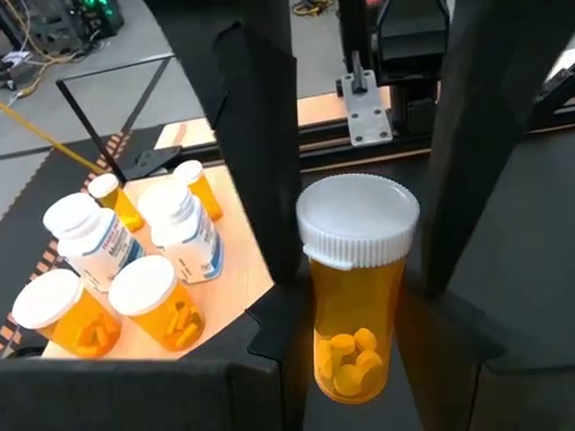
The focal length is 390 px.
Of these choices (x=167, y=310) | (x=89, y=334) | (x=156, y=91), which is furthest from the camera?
(x=156, y=91)

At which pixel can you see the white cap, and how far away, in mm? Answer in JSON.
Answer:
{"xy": [303, 234], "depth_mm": 79}

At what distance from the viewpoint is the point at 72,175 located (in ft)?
7.560

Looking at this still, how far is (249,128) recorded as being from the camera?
0.072m

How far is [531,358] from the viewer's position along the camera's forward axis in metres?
0.055

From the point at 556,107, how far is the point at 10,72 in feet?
14.112

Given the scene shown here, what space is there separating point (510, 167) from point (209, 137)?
412 mm

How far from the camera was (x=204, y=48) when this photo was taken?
68mm

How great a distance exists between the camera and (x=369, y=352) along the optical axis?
0.311 ft

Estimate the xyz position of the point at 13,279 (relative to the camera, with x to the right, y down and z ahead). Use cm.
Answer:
(-120.4, 28.4, 178.6)

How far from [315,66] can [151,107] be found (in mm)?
1155

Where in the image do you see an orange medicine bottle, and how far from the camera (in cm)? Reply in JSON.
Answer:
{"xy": [355, 323], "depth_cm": 8.9}

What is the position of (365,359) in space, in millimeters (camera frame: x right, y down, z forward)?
(20, 36, 96)

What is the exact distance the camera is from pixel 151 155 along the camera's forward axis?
562mm

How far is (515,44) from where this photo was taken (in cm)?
5.7

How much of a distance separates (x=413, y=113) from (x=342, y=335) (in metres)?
0.406

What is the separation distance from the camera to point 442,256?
7.4 cm

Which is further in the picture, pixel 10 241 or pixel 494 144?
pixel 10 241

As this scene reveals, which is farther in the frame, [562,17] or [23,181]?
[23,181]
